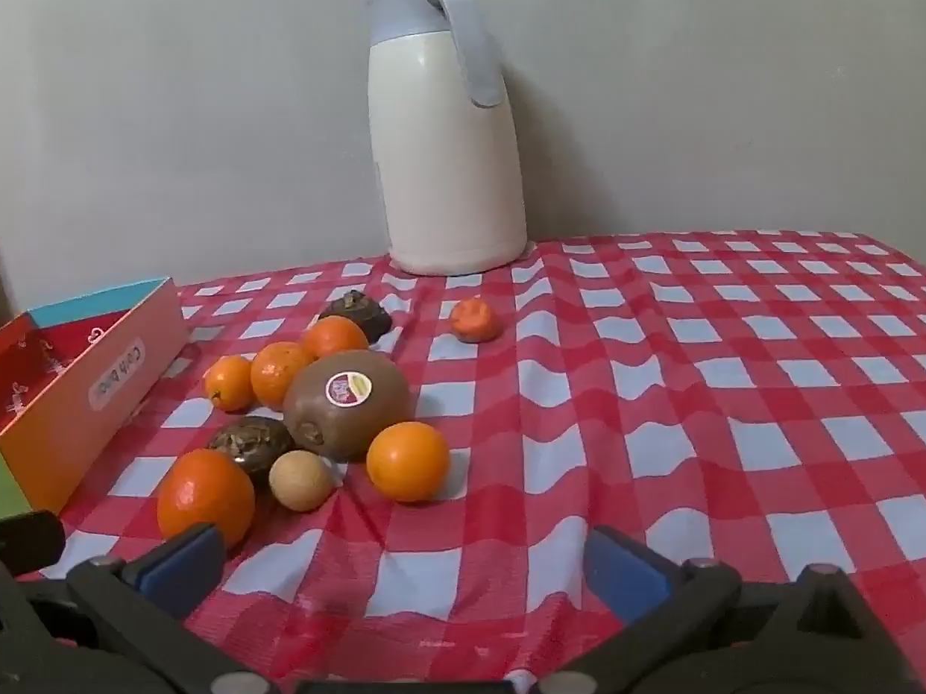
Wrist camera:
At the same range, which of the small orange fruit seen at 409,455 or the cream thermos jug would return more points to a depth camera? Answer: the cream thermos jug
If a fog effect that thickens with distance were added to this image, which of the cream thermos jug or the small orange fruit seen at 409,455 would look more washed out? Answer: the cream thermos jug
In a depth map from this camera where larger values mean farther, would the small orange fruit seen at 409,455 have a larger value than the cream thermos jug? Answer: no
